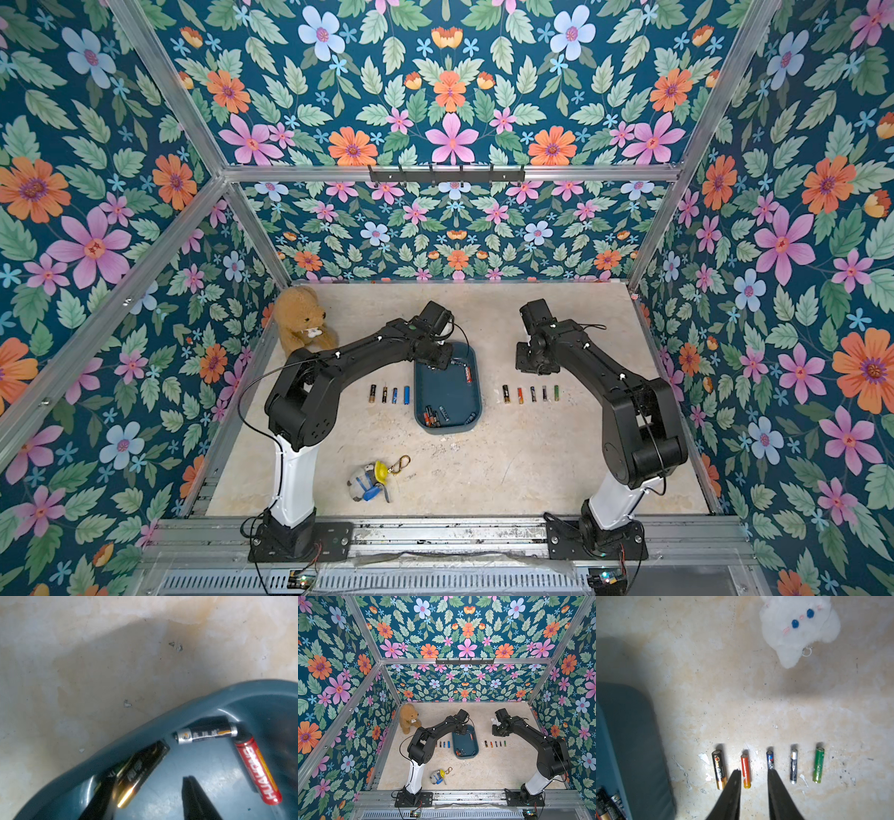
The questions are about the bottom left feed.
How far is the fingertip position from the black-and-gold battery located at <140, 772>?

0.024 metres

